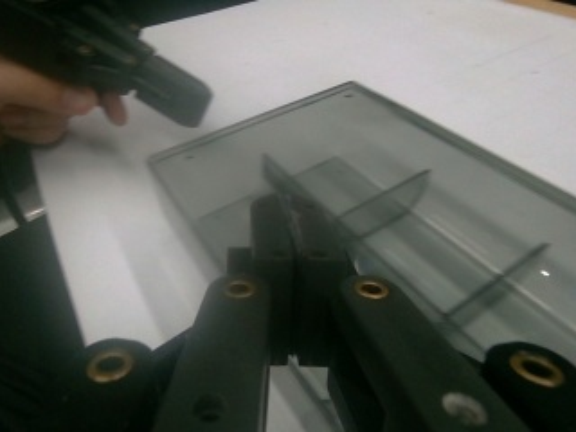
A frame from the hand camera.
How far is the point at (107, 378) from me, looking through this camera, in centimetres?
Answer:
5.1 cm
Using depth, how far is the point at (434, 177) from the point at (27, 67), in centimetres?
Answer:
23.1 cm
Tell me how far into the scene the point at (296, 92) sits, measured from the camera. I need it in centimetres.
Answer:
31.1 cm
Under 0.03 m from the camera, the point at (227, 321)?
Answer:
no
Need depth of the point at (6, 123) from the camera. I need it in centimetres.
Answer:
22.9 cm
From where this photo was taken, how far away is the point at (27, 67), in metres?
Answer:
0.190 m
